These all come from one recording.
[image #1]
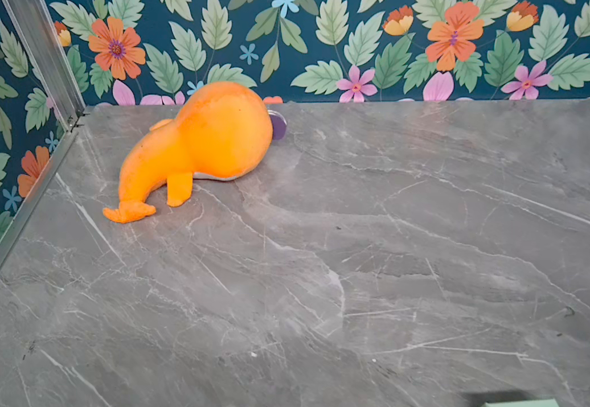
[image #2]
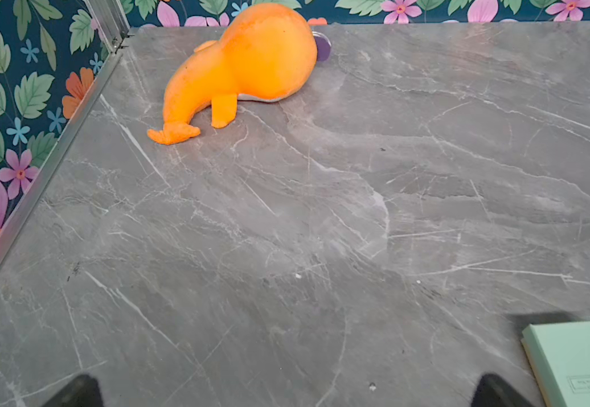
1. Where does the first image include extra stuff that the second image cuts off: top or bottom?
Top
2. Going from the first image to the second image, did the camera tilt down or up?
Down
